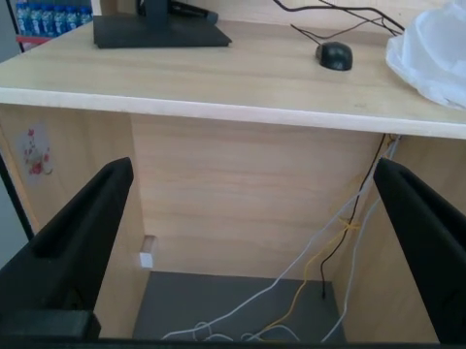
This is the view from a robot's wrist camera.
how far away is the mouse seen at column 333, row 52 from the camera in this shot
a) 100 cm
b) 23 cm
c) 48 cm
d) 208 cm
c)
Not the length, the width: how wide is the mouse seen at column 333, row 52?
5 cm.
